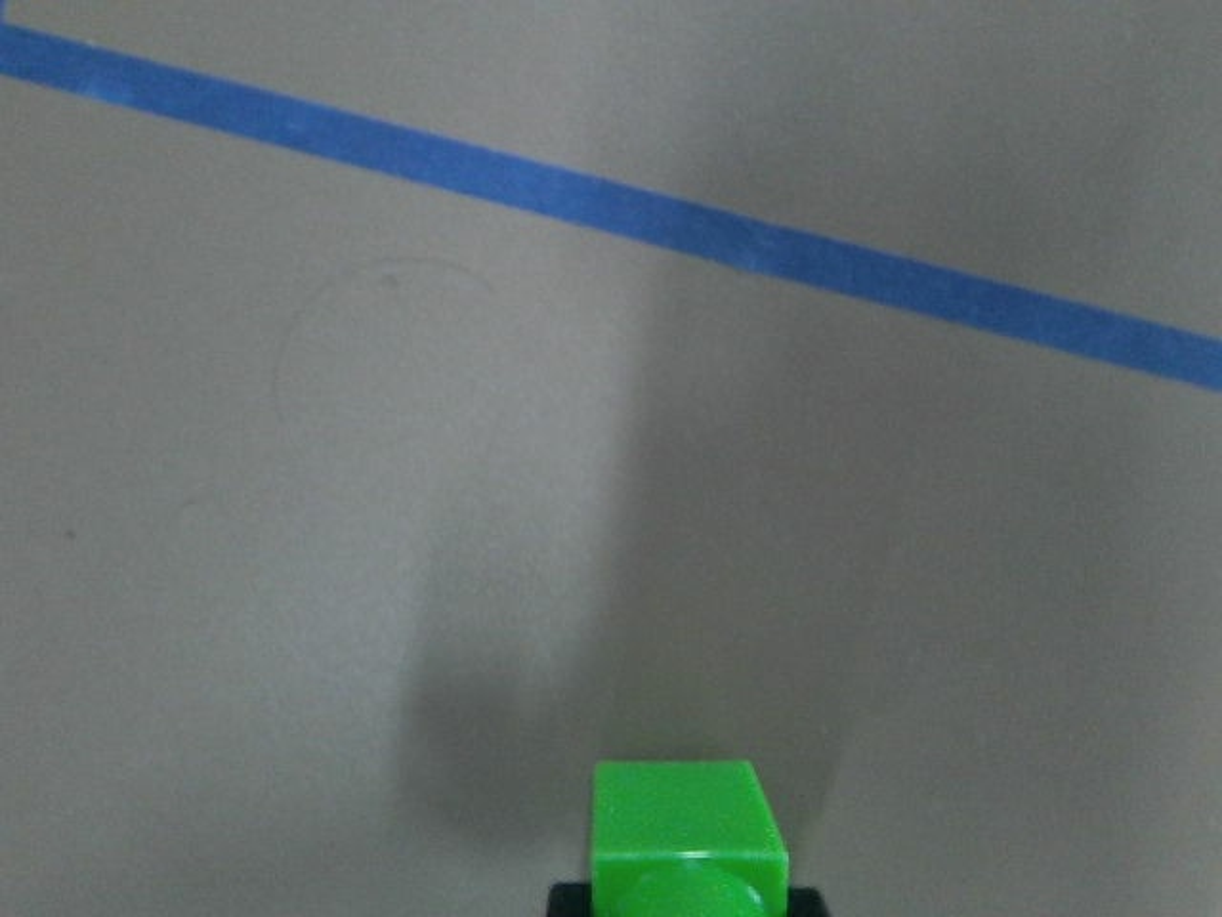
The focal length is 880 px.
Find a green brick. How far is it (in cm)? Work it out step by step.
Position in the image: (688, 833)
Opposite edges: (590, 838), (781, 838)
Size in pixels = 781 - 590 = 191 px
True size: about 3.1 cm
Distance = focal length * true size / size in pixels = 880 * 3.1 / 191 = 14.3 cm
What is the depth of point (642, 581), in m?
0.177
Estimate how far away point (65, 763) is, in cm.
17.6
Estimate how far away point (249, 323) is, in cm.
17.5
